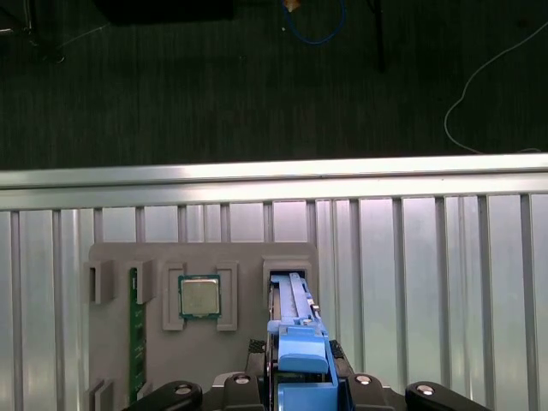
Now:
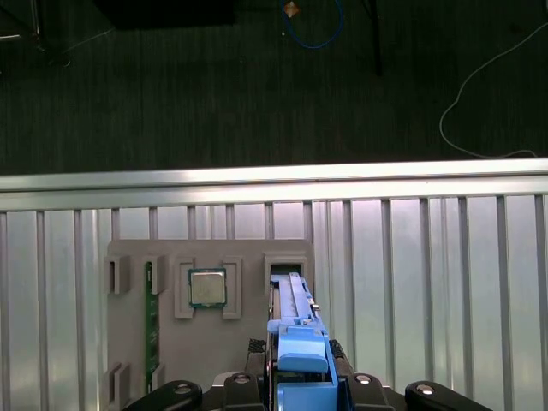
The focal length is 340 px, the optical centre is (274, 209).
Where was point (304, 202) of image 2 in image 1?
[307, 201]
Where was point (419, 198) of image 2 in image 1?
[435, 196]
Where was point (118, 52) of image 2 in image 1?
[114, 48]
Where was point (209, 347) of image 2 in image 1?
[201, 362]
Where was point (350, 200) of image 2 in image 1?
[358, 199]
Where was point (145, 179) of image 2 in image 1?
[132, 175]
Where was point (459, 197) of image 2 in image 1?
[478, 195]
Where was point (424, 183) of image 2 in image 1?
[439, 180]
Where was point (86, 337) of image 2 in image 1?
[66, 351]
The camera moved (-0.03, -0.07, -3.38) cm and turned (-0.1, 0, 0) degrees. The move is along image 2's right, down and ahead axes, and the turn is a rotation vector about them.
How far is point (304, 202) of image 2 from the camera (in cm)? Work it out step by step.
In image 1: (307, 201)
Lens distortion: small
Without the rotation = (307, 201) rotated by (0.1, 0, 0) degrees = (307, 200)
Parallax in x = 307 − 304 = 3 px, too small to triangulate
Estimated depth ≈ 34.8 cm
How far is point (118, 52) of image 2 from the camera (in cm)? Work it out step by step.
In image 1: (114, 48)
Lens distortion: small
Without the rotation = (114, 48) rotated by (0.1, 0, 0) degrees = (114, 47)
Parallax in y = 47 − 52 = -5 px, too small to triangulate
Estimated depth ≈ 117.0 cm
